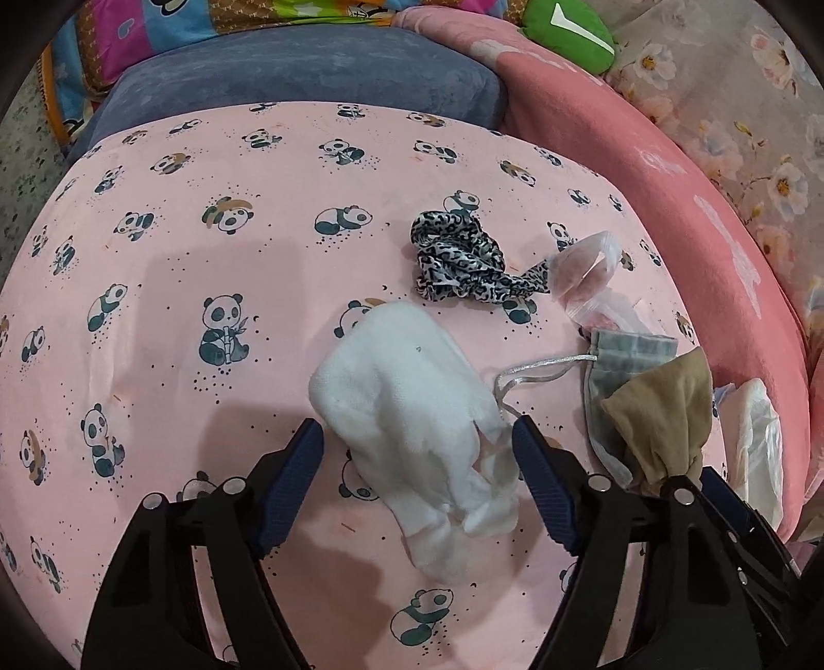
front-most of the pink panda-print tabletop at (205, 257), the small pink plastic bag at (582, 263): pink panda-print tabletop
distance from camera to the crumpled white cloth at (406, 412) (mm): 101
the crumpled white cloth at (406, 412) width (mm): 60
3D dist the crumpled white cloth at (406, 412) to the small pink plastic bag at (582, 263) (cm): 12.7
